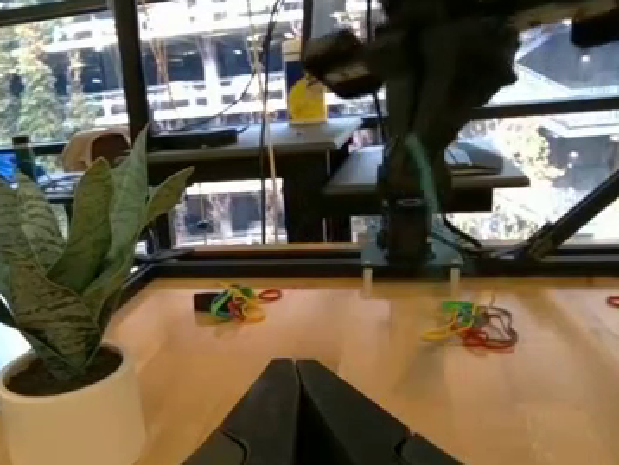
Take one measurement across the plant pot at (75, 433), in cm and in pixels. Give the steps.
True size ≈ 9.4 cm
Edges: (5, 430), (141, 407)
Size in the image = sqrt((141 - 5)^2 + (430 - 407)^2) = 138 px
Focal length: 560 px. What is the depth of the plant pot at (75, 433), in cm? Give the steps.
Distance from the camera = focal length * true size / size in the image = 560 * 9.4 / 138 = 38.1 cm
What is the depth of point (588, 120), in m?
2.62
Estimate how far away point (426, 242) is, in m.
0.72
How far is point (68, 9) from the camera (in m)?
3.21
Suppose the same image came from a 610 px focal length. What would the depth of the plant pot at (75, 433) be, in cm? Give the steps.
Distance from the camera = focal length * true size / size in the image = 610 * 9.4 / 138 = 41.6 cm
